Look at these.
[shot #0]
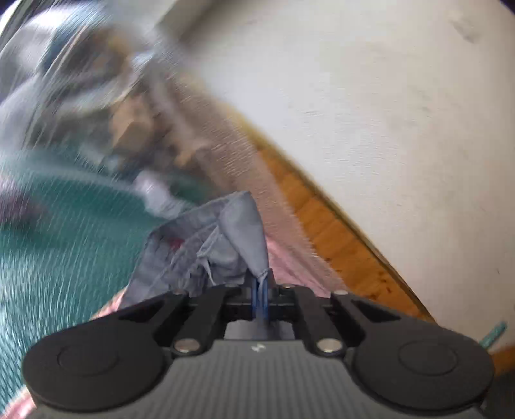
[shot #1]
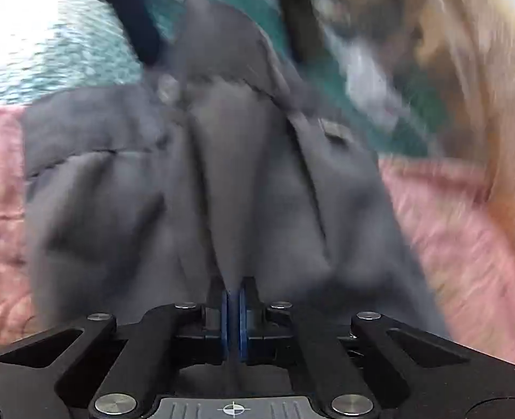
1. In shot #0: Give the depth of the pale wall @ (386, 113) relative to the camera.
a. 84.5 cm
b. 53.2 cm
b
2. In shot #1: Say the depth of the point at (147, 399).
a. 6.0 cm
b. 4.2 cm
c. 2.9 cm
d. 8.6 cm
a
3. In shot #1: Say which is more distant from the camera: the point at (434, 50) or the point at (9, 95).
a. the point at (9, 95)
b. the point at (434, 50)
b
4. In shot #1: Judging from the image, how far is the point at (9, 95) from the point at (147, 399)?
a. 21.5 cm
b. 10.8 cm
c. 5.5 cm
a
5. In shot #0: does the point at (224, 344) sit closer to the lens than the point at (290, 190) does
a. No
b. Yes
b
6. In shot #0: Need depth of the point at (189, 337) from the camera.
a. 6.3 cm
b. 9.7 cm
a
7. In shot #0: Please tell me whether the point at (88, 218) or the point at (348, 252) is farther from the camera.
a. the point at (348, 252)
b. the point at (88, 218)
a
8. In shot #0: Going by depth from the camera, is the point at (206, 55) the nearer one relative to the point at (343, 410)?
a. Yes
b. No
b
